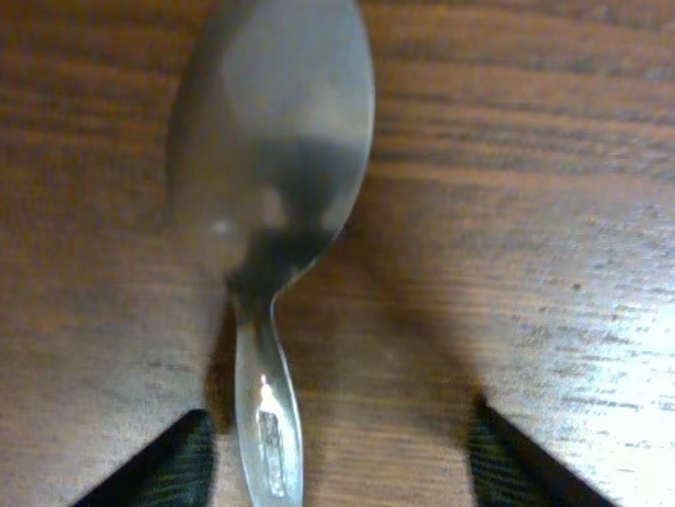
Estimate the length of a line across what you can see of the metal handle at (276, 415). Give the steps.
True span ~ 1.1 cm
Endpoints: (236, 420), (298, 413)
Span in pixels = sqrt((298 - 236)**2 + (420 - 413)**2) = 62 px
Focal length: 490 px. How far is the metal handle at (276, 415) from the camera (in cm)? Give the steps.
Depth = focal length * true span / span in pixels = 490 * 1.1 / 62 = 8.7 cm
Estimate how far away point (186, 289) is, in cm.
8.6
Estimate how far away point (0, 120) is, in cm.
7.5
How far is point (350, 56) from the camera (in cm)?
6.6
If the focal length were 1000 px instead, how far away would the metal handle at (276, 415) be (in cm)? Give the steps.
Depth = focal length * true span / span in pixels = 1000 * 1.1 / 62 = 17.7 cm
